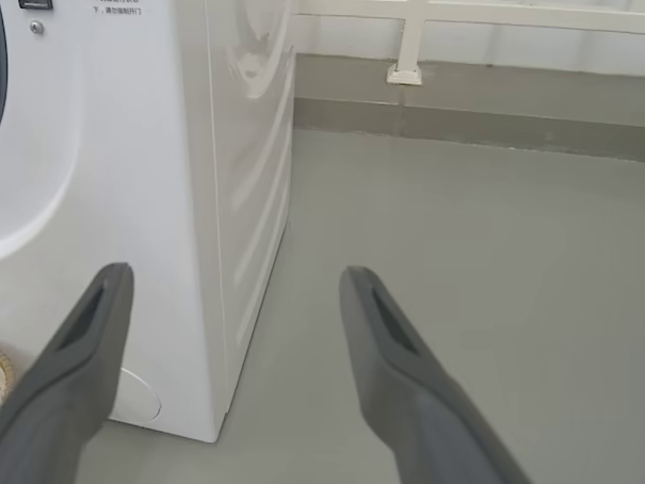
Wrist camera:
From the viewpoint, the spot at [506, 50] is farther than the spot at [305, 263] by approximately 39cm.
From the look of it, the spot at [203, 46] is 30cm from the camera.
Comparing the spot at [498, 472] with the spot at [501, 84], the object at greater depth is the spot at [501, 84].
The spot at [305, 263] lies at a distance from the spot at [331, 91] of about 47cm.
The actual distance between the spot at [486, 125] and the spot at [501, 84] is close to 13cm.
The estimated depth of the spot at [331, 91] from the camera is 110cm.
The camera's distance to the spot at [486, 125] comes out to 108cm.
The distance from the spot at [498, 472] to the spot at [506, 50] is 124cm.
